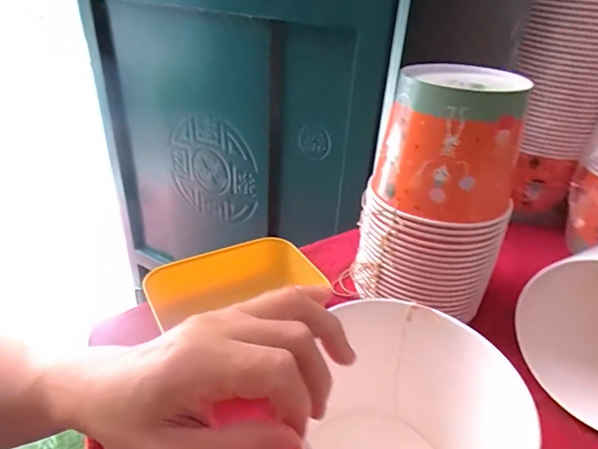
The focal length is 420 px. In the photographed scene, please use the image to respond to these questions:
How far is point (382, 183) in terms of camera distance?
49.8cm

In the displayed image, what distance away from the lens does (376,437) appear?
36.4 centimetres

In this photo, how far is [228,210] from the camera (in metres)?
0.968

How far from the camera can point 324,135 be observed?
75.5cm

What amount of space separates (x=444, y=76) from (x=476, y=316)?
0.969ft

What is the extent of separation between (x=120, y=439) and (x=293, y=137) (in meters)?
0.680

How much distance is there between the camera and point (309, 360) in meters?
0.217

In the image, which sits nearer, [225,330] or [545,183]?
[225,330]

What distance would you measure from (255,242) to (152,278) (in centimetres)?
13.6

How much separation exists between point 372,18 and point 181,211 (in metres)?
0.955

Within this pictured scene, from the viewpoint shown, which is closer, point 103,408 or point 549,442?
point 103,408

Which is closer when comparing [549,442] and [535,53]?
[549,442]

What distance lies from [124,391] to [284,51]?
668 millimetres

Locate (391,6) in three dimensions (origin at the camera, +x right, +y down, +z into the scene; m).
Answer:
(0.133, -0.313, 0.607)

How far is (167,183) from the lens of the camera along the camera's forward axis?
129.0 cm

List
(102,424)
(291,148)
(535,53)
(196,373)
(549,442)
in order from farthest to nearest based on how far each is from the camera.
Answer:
1. (291,148)
2. (535,53)
3. (549,442)
4. (102,424)
5. (196,373)

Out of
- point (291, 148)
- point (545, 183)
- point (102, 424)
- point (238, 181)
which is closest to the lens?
point (102, 424)

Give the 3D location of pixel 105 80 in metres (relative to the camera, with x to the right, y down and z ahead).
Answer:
(-0.530, -0.395, 1.157)

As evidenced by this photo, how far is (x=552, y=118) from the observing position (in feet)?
2.047

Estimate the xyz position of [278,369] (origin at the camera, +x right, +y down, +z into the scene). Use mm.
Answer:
(-9, 67, 194)

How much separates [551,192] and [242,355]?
699mm

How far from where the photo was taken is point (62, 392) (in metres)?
0.225

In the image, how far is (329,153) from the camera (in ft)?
2.529
